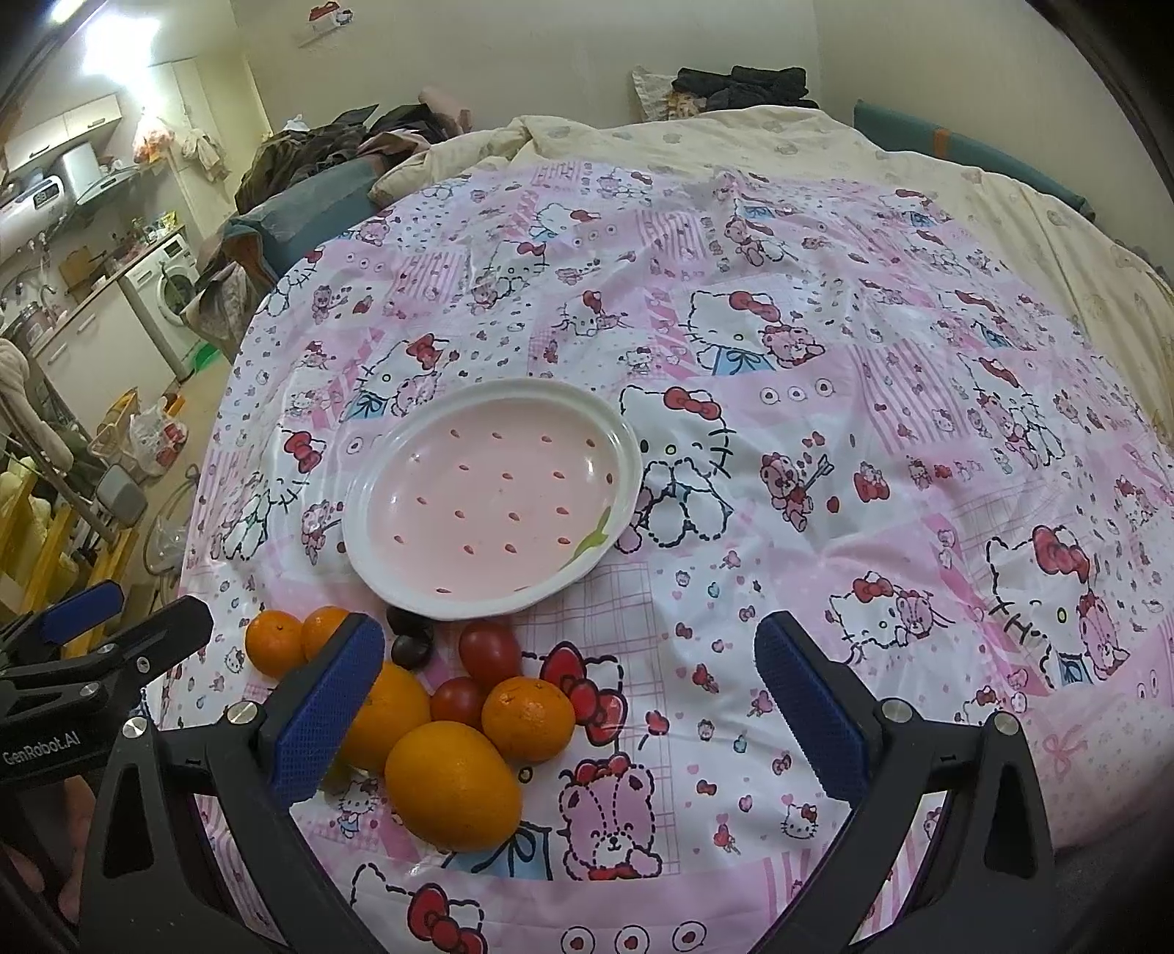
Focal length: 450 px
- If a pan meant to centre the pink cartoon-print cloth located at <882, 445> went the wrong way, which edge of the view would the pink cartoon-print cloth located at <882, 445> drift toward, right or left?
= right
- Which way should a virtual pan shift the view, left or right, so that the pink cartoon-print cloth located at <882, 445> drifts toward the centre?
= right
